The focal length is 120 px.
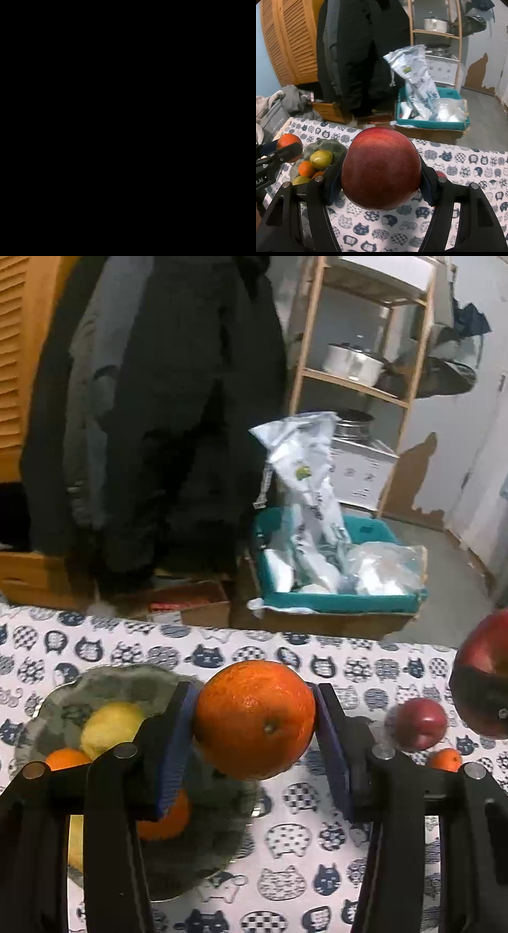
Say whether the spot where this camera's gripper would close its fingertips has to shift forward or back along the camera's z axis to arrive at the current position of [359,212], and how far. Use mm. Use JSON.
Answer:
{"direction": "forward", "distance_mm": 107}

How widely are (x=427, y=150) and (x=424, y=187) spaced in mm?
287

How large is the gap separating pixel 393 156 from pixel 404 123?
0.433 meters

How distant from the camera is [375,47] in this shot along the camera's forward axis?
0.461 meters

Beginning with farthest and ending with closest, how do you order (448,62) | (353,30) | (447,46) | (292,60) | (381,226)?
(292,60)
(447,46)
(448,62)
(353,30)
(381,226)

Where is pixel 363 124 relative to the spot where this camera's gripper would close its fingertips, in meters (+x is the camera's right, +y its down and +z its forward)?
(-0.140, -0.048, 0.747)

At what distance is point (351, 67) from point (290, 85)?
26.27 inches

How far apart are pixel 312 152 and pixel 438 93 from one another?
2.309ft

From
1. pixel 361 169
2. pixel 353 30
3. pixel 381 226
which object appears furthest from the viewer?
pixel 353 30

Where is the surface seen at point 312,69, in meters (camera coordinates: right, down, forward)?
(-0.482, -0.387, 0.659)

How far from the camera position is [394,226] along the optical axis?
0.219m

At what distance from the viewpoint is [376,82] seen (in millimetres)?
604

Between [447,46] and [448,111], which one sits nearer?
[448,111]

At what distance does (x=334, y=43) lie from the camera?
431mm

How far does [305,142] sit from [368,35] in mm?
554

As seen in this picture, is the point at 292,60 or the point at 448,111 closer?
the point at 448,111

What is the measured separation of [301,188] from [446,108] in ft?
1.815

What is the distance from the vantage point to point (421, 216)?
0.765 feet

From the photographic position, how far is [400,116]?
570mm

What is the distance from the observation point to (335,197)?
7.1cm

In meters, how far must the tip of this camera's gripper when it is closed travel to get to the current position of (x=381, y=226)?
0.231

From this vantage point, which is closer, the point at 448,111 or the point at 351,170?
the point at 351,170

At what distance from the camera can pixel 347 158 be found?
85 mm

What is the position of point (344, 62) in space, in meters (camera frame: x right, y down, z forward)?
(-0.162, -0.280, 0.454)

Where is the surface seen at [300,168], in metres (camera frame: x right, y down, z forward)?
(-0.265, 0.140, 0.305)

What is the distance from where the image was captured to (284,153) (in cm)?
10.6

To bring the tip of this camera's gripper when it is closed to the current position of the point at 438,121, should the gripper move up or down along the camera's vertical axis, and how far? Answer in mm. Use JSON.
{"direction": "up", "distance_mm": 54}
